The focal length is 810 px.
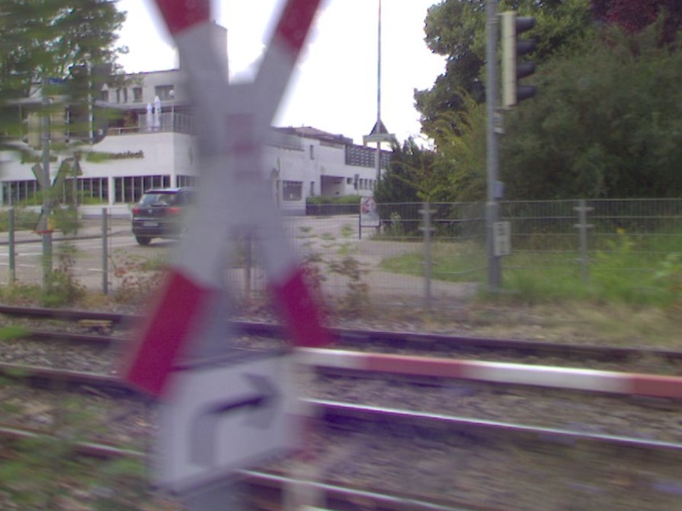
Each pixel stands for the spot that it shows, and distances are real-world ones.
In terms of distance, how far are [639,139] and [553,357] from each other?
7.33 meters

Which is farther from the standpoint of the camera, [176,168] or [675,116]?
[176,168]

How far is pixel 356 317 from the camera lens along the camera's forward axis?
9.78 metres

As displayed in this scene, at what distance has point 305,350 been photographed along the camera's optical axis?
339 inches

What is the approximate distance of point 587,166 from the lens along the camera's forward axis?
1446 cm

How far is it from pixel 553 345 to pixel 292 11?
6.71 meters

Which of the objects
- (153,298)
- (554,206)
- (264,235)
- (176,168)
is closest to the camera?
(264,235)

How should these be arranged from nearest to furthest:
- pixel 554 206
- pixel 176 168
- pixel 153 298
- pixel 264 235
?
pixel 264 235 < pixel 153 298 < pixel 554 206 < pixel 176 168

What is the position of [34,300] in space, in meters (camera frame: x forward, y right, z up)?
(11.89, -4.64, -0.66)

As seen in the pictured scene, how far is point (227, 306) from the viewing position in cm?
1054

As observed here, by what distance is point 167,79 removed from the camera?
239 ft

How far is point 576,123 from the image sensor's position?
14.5 metres

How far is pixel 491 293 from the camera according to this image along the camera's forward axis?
33.3ft

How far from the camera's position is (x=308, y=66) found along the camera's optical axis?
2324 millimetres

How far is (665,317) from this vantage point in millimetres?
8773

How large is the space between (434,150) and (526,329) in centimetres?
1530

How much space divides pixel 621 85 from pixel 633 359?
8.79 m

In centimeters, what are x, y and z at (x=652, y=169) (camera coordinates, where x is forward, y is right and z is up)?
(1493, 558, 151)

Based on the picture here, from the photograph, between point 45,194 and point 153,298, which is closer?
point 45,194

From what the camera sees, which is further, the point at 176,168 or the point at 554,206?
the point at 176,168

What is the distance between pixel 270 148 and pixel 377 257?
635 inches

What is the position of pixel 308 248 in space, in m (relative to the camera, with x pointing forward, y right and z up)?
(2.32, -0.10, 0.02)

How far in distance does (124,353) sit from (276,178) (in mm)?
6458
